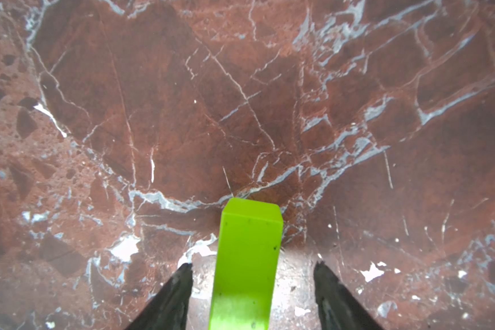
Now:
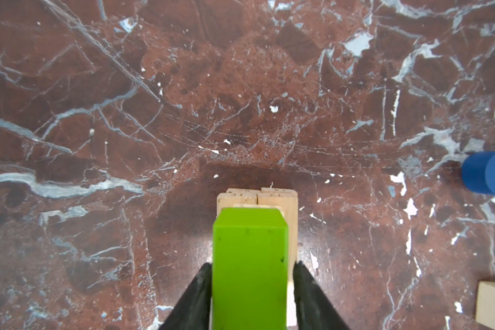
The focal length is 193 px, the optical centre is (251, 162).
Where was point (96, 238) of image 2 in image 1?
out of view
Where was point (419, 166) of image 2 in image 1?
out of view
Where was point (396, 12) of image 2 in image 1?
[161, 208]
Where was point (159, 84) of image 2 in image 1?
out of view
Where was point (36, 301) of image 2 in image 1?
out of view
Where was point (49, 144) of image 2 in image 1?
out of view
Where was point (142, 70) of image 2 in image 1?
out of view
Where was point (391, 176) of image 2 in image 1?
out of view
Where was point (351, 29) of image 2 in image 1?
[115, 234]
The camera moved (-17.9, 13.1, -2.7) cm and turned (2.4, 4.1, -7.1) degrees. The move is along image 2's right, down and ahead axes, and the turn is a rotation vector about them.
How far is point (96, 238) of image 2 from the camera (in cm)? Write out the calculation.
Match in image 1: out of view, so can't triangulate
Depth by eye ~ 14.8 cm
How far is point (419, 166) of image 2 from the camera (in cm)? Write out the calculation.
Match in image 1: out of view, so can't triangulate
Depth by eye ~ 14.8 cm
